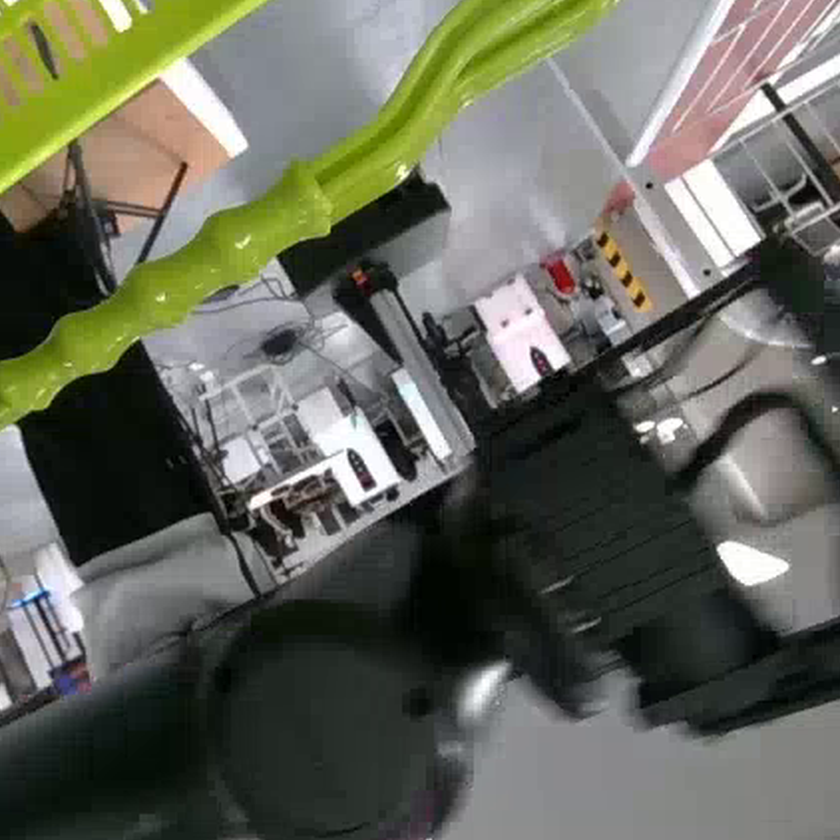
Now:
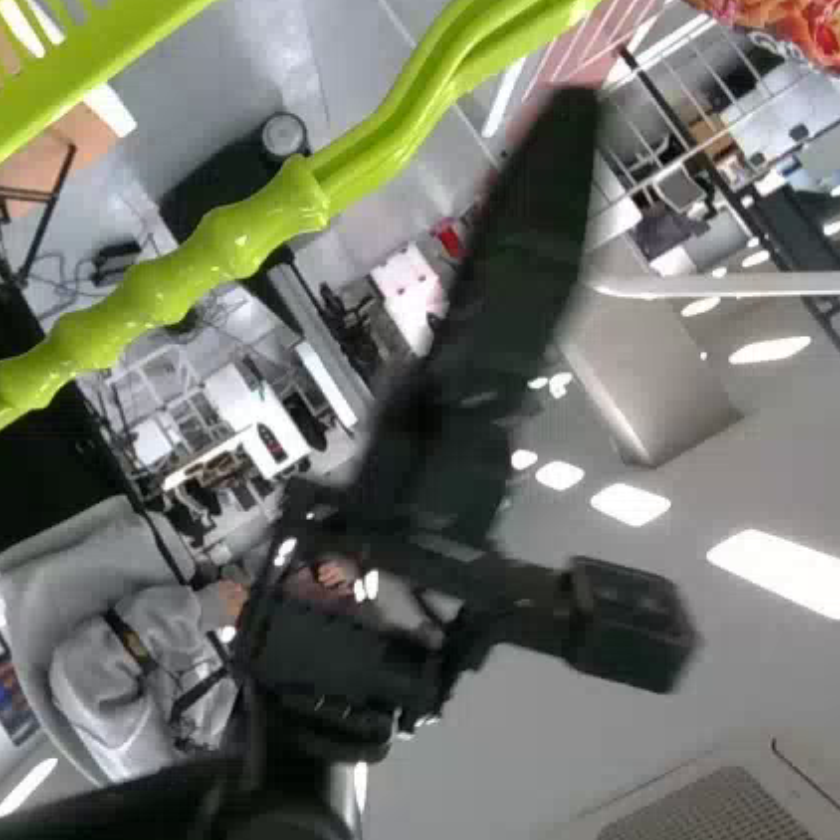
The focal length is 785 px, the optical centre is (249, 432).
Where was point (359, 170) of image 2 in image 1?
moved
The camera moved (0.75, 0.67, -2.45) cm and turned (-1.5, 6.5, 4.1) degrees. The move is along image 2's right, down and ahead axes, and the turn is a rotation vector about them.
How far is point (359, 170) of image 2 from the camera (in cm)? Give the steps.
In image 1: it moved, so can't triangulate
Depth ≈ 18.6 cm
